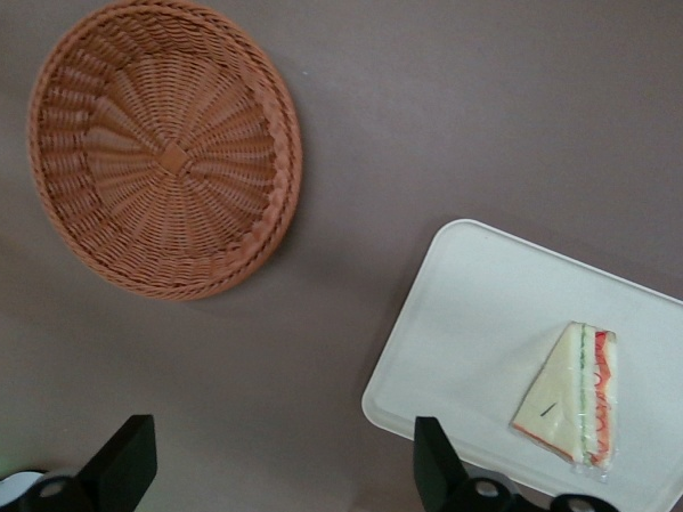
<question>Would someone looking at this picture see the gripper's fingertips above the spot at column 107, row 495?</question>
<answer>Yes.</answer>
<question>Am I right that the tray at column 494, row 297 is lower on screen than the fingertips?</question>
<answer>No.</answer>
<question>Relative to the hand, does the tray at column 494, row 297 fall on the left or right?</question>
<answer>Confirmed: right.</answer>
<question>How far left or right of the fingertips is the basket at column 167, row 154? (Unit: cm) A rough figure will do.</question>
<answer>15 centimetres left, more or less.</answer>
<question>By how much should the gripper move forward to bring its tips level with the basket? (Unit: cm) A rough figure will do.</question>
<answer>34 centimetres ahead.</answer>
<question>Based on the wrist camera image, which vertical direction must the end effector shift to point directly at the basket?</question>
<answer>In the picture, up.</answer>
